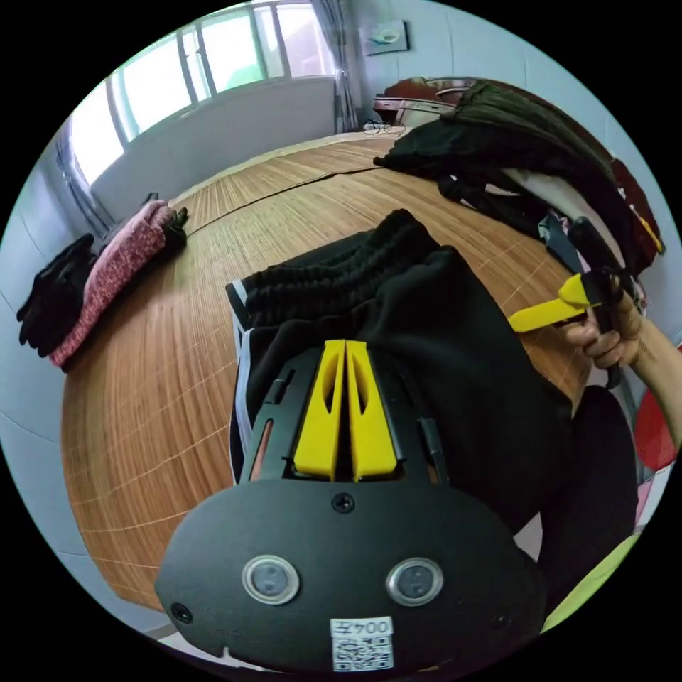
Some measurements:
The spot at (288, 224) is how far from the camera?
Somewhere near 36.7 centimetres.
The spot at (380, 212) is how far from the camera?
Somewhere near 36.5 centimetres.
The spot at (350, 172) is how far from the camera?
Somewhere near 50.5 centimetres.
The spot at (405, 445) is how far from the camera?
Somewhere near 6.7 centimetres.
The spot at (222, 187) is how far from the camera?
Somewhere near 61.3 centimetres.
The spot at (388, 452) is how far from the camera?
Somewhere near 6.6 centimetres.
